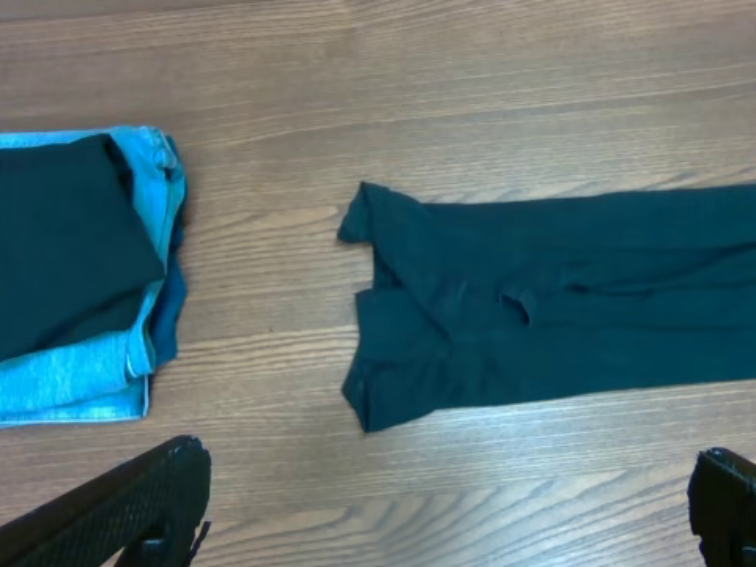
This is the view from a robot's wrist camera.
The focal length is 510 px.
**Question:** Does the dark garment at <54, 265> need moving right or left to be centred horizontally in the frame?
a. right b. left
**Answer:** a. right

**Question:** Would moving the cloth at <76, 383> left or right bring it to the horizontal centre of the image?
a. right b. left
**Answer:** a. right

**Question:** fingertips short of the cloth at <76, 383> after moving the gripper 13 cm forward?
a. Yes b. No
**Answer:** a. Yes

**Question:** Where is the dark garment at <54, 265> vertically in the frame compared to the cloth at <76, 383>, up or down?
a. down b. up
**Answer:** b. up

